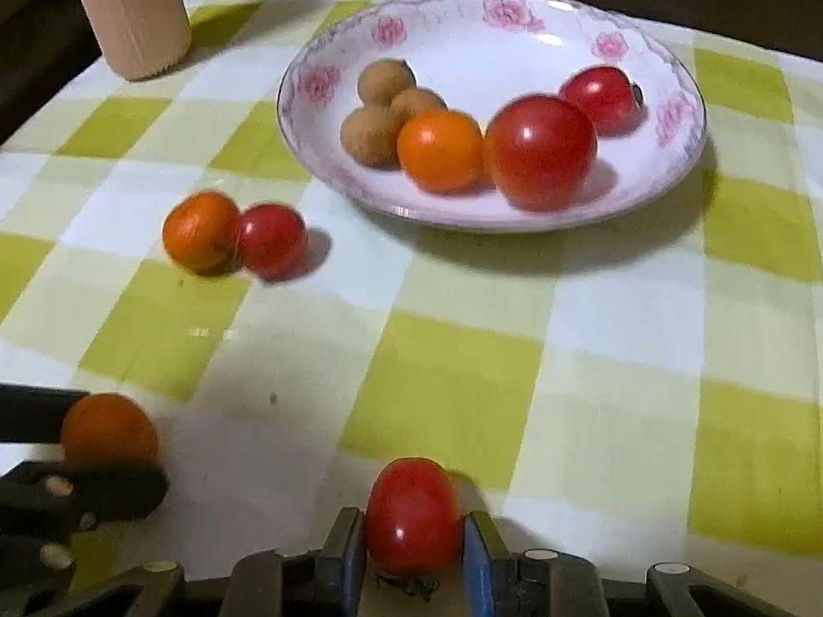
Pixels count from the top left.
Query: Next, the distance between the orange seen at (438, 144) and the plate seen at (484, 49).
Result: The Euclidean distance from the orange seen at (438, 144) to the plate seen at (484, 49) measures 4.3 inches.
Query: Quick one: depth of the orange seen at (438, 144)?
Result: The depth of the orange seen at (438, 144) is 8.4 inches.
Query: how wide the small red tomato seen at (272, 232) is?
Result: Measured across, the small red tomato seen at (272, 232) comes to 1.0 inches.
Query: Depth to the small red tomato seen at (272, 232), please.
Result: From the viewpoint of this photo, the small red tomato seen at (272, 232) is 8.2 inches away.
